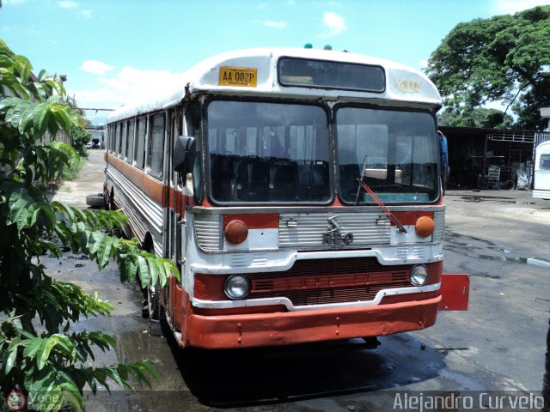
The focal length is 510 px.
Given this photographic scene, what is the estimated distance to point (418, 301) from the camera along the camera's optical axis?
4836 millimetres

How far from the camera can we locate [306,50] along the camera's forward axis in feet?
15.1

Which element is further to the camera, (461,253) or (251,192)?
(461,253)

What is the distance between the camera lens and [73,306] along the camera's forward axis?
2.60 m

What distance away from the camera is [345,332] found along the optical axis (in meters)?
4.50

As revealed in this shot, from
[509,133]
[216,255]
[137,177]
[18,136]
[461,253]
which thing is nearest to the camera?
[18,136]

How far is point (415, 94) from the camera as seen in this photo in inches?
190

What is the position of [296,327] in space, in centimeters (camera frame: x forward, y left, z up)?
(432, -18, -103)

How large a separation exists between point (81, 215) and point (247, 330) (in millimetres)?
2048

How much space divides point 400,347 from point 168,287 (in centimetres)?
276

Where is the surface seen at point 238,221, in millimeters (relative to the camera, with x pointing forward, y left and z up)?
(4148, 297, -129)

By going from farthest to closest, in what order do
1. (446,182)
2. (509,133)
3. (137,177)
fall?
(509,133)
(137,177)
(446,182)

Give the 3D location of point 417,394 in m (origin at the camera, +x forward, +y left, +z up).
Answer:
(4.72, -1.32, -1.74)

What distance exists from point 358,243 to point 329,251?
1.00ft

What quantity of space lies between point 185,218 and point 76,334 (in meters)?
2.06

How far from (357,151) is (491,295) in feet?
16.4

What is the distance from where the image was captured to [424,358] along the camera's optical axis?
5.63 metres

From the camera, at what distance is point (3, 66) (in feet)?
7.05

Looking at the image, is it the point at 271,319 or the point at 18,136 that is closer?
the point at 18,136

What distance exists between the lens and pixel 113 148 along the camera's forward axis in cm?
1249

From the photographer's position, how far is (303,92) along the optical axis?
4395 mm

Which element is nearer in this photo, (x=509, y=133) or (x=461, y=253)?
(x=461, y=253)

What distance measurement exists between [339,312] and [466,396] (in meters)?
1.51
